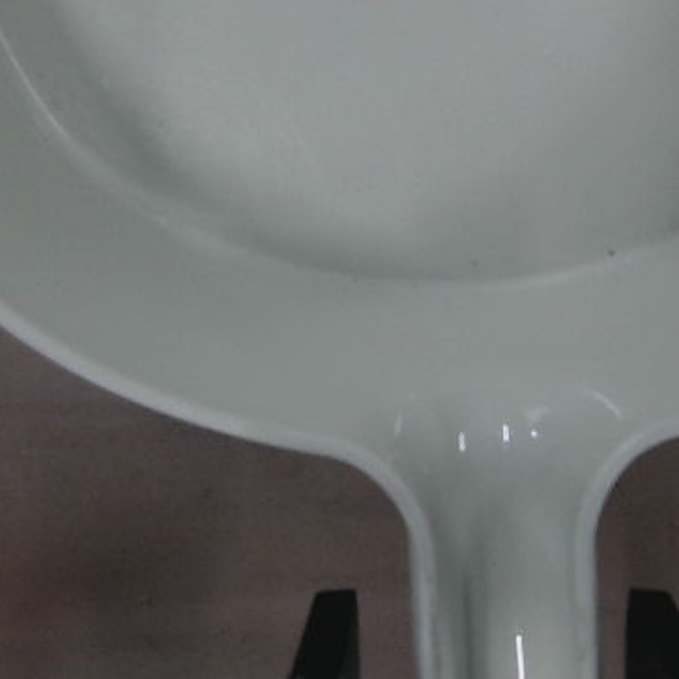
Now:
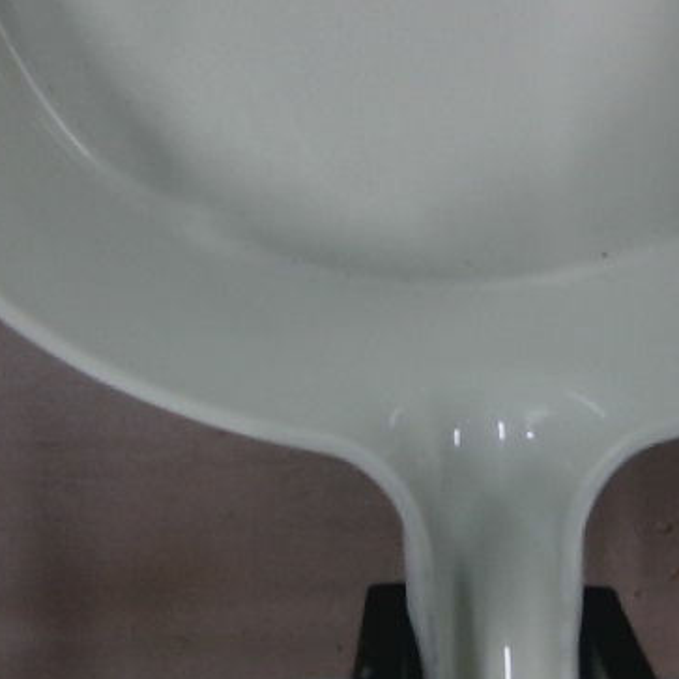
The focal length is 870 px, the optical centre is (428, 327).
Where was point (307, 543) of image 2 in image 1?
[298, 528]
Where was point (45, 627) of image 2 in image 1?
out of view
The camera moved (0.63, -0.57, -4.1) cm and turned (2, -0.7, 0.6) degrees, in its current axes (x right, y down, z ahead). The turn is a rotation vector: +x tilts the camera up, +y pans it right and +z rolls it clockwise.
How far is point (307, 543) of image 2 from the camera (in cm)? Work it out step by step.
In image 1: (298, 528)
Lens distortion: small
With the camera's turn undone = (298, 528) rotated by (-2, 0.7, -0.6) degrees = (310, 561)
Shift in y = 561 − 543 = 18 px
Pixels from centre = 561 − 327 = 234 px
Depth = (focal length × move down − pixels from centre × move ahead) ÷ shift = (870 × (-0.57) − 234 × (-4.1)) ÷ 18 = (-495.9 − (-959.4)) ÷ 18 = 463.5 ÷ 18 = 25.8 cm
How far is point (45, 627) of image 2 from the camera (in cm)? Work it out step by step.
In image 1: out of view, so can't triangulate
Depth ≈ 25.5 cm
